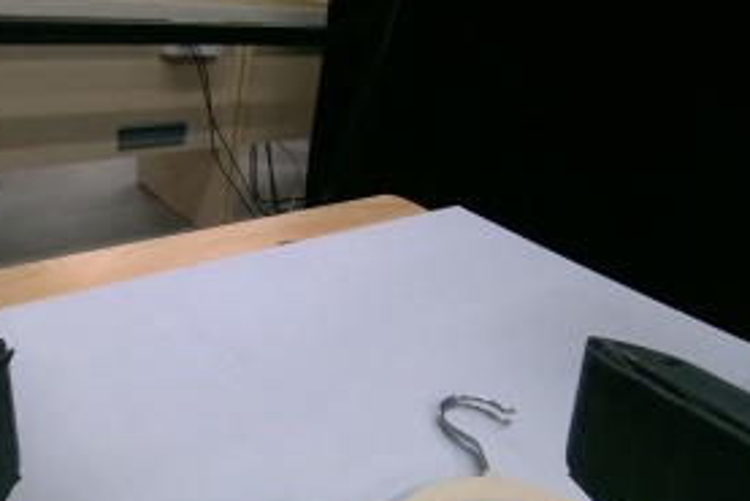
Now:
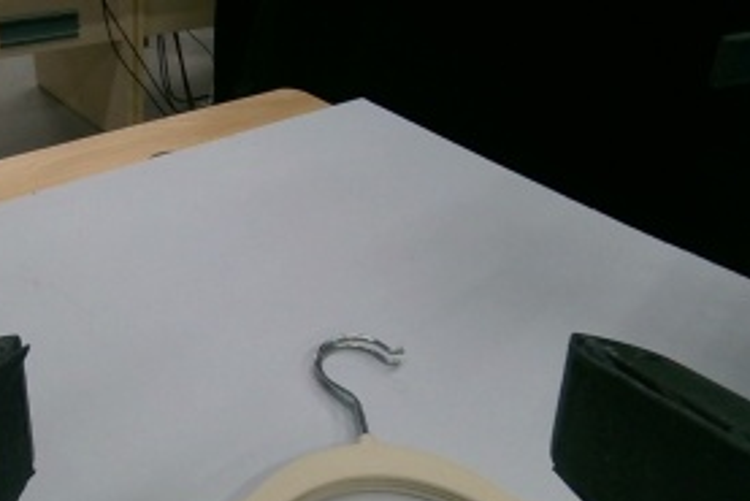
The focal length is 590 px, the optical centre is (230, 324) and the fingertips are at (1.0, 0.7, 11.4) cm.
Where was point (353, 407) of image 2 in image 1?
[473, 451]
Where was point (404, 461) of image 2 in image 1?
[524, 494]
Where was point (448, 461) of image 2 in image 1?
[562, 500]
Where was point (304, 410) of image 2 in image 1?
[431, 451]
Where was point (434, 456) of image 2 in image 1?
[549, 494]
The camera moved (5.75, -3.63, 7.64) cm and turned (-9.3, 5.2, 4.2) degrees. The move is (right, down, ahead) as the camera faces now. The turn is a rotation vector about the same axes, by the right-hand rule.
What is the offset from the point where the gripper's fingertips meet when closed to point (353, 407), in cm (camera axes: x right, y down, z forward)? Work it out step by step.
Same point in image 1: (473, 451)
Lens distortion: small
With the camera's turn undone = (473, 451) rotated by (9.3, -5.2, -4.2) degrees = (413, 336)
Shift in y = 336 - 407 = -71 px
Pixels from centre = 336 - 324 = 12 px
Depth = (focal length · move down - pixels from centre · move ahead) / shift = (590 · (-3.63) - 12 · 7.64) / (-71) = (-2141.7 - 91.68) / (-71) = -2233.38 / (-71) = 31.5 cm
Right of the camera = (x - centre x) · depth / focal length = (353 - 230) · 31.5 / 590 = 6.6 cm
Down from the camera = (y - centre y) · depth / focal length = (407 - 324) · 31.5 / 590 = 4.4 cm
Offset = (right, down, depth) - fingertips = (6.6, 4.4, 31.5) - (1.0, 0.7, 11.4) = (5.6, 3.7, 20.1) cm
Is that point where the fingertips would close? no
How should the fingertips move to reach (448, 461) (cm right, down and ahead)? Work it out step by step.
Same point in image 1: (562, 500)
Lens distortion: small
With the camera's turn undone = (562, 500) rotated by (9.3, -5.2, -4.2) degrees = (494, 374)
Shift in y = 374 - 461 = -87 px
Pixels from centre = 374 - 324 = 50 px
Depth = (focal length · move down - pixels from centre · move ahead) / shift = (590 · (-3.63) - 50 · 7.64) / (-87) = (-2141.7 - 382) / (-87) = -2523.7 / (-87) = 29.0 cm
Right of the camera = (x - centre x) · depth / focal length = (448 - 230) · 29.0 / 590 = 10.7 cm
Down from the camera = (y - centre y) · depth / focal length = (461 - 324) · 29.0 / 590 = 6.7 cm
Offset = (right, down, depth) - fingertips = (10.7, 6.7, 29.0) - (1.0, 0.7, 11.4) = (9.7, 6.0, 17.6) cm
Is that point where the fingertips would close? no
